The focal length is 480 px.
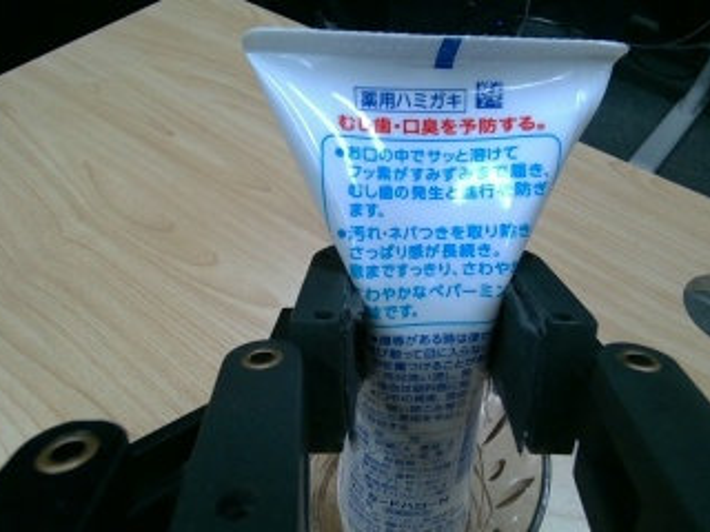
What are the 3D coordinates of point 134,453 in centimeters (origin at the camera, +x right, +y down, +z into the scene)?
(-2.8, 2.4, 6.2)

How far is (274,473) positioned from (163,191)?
0.312 m

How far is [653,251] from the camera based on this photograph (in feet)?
0.937

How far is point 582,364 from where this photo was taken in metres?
0.072

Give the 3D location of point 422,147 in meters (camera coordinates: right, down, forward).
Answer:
(0.011, -0.020, 0.080)

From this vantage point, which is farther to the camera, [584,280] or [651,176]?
[651,176]

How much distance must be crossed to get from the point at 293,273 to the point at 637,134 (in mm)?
1380

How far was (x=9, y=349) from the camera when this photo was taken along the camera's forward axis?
26.6 centimetres

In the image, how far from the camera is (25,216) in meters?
0.322

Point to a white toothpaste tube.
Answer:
(435, 142)

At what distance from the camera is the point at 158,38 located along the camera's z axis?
1.469 feet

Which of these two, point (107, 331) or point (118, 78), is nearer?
point (107, 331)

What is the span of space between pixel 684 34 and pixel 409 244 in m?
1.897

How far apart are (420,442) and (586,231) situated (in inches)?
9.89

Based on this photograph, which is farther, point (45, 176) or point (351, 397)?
point (45, 176)

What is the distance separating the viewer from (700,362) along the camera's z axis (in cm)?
24.2

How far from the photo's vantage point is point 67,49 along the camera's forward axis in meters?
0.441

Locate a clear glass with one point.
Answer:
(518, 475)

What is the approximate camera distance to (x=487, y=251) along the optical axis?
0.275 ft
